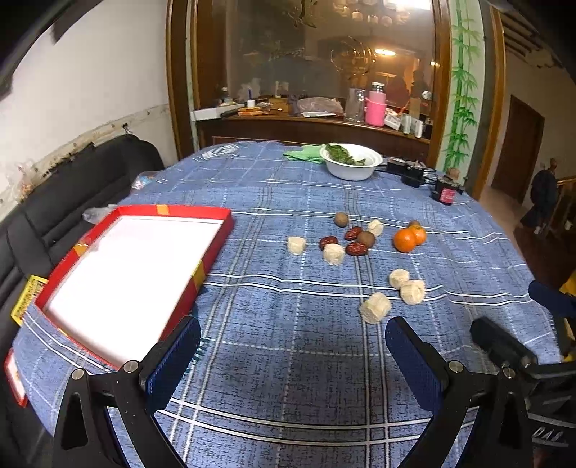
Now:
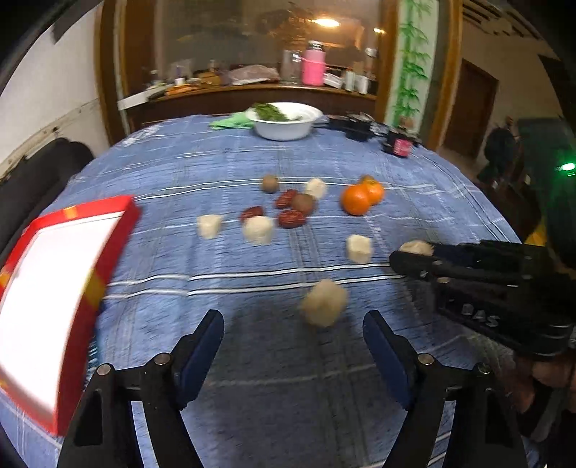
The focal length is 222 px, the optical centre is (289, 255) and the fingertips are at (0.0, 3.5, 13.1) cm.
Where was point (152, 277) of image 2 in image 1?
[250, 275]
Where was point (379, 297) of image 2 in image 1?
[411, 311]
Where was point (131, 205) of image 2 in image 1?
[229, 217]
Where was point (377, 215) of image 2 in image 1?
[418, 253]
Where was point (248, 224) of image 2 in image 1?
[326, 248]
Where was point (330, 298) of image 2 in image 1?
[378, 306]
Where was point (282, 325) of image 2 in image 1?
[345, 319]
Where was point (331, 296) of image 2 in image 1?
[379, 305]
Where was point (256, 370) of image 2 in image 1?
[324, 346]
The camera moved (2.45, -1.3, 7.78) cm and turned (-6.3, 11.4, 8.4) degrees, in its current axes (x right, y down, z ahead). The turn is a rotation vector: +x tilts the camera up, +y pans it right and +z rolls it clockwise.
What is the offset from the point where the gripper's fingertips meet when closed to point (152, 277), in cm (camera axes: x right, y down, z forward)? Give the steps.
Same point in image 1: (250, 275)
Lens distortion: too large to triangulate
Depth by eye ≈ 16.6 cm
Right of the camera ≈ -11.8 cm
Down from the camera ≈ 1.9 cm
Offset = (right, down, depth) - fingertips = (-11.8, 1.9, 16.6) - (0.0, 3.5, 13.1) = (-11.8, -1.6, 3.5) cm
Between the fingers? no
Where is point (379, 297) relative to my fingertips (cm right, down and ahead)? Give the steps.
Same point in image 1: (411, 311)
Lens distortion: too large to triangulate
Depth by eye ≈ 16.4 cm
Right of the camera ≈ 7.1 cm
Down from the camera ≈ 3.3 cm
Offset = (right, down, depth) - fingertips = (7.1, 3.3, 16.4) - (0.0, 3.5, 13.1) = (7.1, -0.2, 3.3) cm
Between the fingers? no
